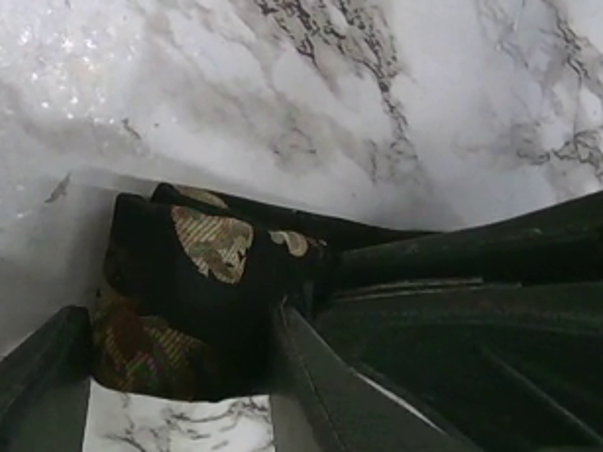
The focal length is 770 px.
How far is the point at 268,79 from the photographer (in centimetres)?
17.5

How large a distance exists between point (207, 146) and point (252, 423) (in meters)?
0.077

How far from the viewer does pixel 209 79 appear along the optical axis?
0.164 metres

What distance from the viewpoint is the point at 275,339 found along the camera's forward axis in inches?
5.31

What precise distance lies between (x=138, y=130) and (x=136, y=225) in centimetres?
2.8

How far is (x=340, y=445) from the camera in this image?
83 mm

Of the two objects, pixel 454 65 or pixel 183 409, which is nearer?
pixel 183 409

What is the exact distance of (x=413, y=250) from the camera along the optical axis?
0.184 metres

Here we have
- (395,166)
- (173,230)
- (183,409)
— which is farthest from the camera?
(395,166)

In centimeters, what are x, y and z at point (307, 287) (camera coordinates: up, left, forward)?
(-1.4, -0.1, 17.0)

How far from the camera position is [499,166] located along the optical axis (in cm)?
25.3

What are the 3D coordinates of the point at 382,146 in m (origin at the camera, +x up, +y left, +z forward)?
(0.021, -0.021, 0.209)

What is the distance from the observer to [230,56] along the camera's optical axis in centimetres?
16.6

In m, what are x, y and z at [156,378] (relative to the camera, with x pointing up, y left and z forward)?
(-0.027, 0.026, 0.136)

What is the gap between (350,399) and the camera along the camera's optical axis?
9.8cm

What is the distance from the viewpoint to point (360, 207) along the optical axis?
209 millimetres

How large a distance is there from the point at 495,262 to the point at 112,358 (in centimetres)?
8.9

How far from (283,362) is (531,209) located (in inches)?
6.83

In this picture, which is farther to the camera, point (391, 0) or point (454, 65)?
point (454, 65)

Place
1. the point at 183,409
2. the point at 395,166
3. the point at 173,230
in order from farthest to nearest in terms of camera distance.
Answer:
the point at 395,166 > the point at 183,409 > the point at 173,230

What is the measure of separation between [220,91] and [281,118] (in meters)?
0.020

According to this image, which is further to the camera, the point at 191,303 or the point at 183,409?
the point at 183,409

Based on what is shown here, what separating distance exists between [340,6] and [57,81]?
0.250 feet
